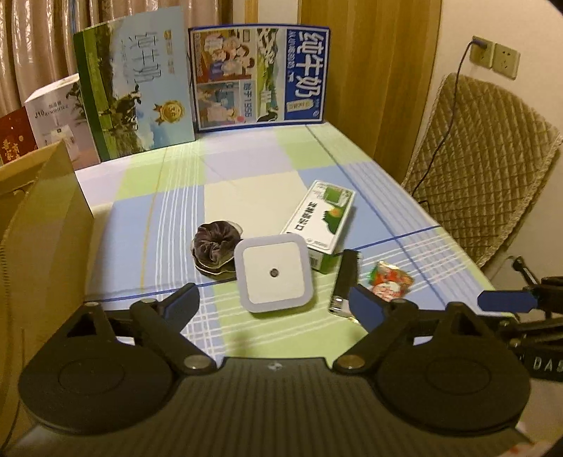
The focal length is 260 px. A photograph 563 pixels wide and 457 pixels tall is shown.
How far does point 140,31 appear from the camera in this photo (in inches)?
11.99

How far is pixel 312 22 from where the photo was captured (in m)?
0.48

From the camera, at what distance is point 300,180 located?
1.282 feet

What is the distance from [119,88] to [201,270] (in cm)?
36.4

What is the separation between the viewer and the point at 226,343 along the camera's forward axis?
0.680 feet

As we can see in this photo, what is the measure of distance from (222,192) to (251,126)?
236 mm

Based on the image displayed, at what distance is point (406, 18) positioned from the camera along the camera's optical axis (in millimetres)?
515

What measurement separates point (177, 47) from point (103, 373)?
47.1 cm

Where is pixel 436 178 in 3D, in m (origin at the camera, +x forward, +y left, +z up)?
(0.708, -0.507, 0.142)

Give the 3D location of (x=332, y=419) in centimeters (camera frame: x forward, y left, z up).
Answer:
(4.1, -1.2, -4.0)

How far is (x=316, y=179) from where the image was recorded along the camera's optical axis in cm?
39.4

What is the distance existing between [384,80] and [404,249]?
23.53 inches

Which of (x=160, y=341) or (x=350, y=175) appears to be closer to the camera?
(x=160, y=341)

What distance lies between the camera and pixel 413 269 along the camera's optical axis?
267 millimetres

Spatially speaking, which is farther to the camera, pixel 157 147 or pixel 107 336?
pixel 157 147

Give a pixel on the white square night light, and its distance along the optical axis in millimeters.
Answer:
(273, 274), 221 millimeters

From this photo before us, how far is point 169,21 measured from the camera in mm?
313

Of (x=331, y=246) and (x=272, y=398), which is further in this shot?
(x=331, y=246)
